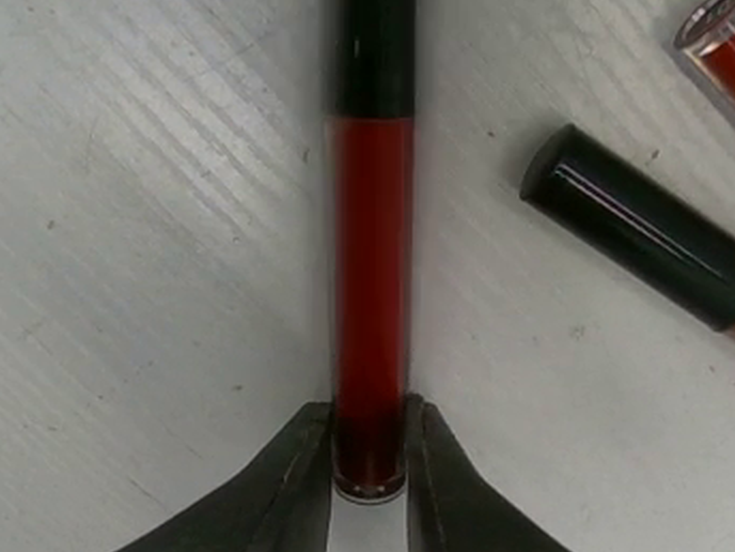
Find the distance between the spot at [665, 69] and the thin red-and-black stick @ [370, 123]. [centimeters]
4.5 cm

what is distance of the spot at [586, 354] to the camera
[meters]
0.141 m

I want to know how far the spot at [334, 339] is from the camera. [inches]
5.4 in

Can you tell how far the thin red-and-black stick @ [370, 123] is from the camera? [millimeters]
118 mm

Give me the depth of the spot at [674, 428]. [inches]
5.7 in

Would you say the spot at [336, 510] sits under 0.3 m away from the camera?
yes

